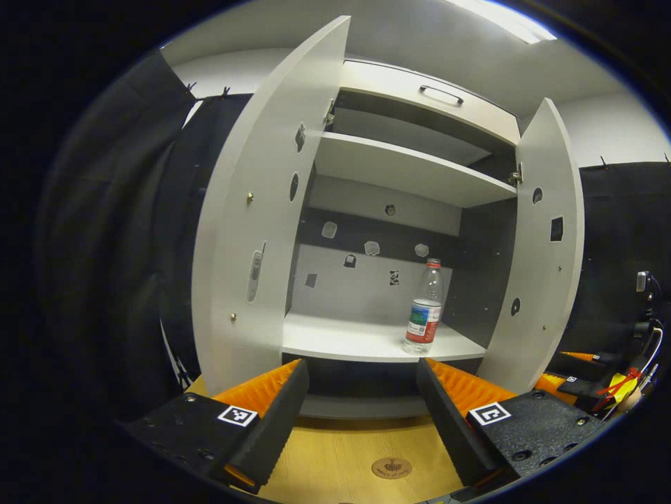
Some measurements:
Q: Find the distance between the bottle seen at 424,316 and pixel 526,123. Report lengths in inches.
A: 26.6
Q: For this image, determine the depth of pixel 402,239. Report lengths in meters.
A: 0.658
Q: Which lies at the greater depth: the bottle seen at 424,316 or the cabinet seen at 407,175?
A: cabinet
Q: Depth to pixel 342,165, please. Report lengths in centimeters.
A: 52.5
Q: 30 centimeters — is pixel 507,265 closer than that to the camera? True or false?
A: false
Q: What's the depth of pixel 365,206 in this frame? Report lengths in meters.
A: 0.652
